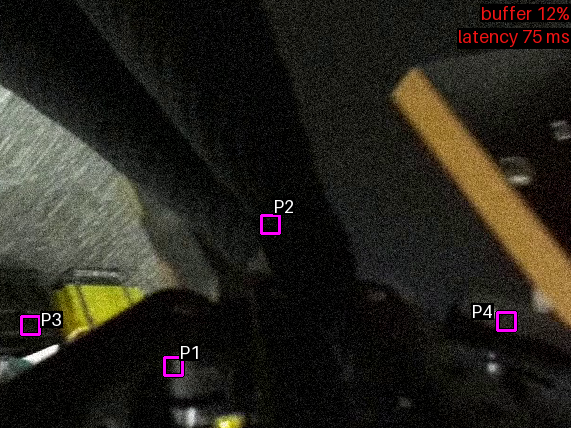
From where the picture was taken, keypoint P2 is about 16 centimetres away.
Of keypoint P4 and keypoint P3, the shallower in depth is keypoint P4.
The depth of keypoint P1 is 11 centimetres.
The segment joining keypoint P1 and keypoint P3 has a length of 341 centimetres.
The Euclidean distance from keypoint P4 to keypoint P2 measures 6 centimetres.
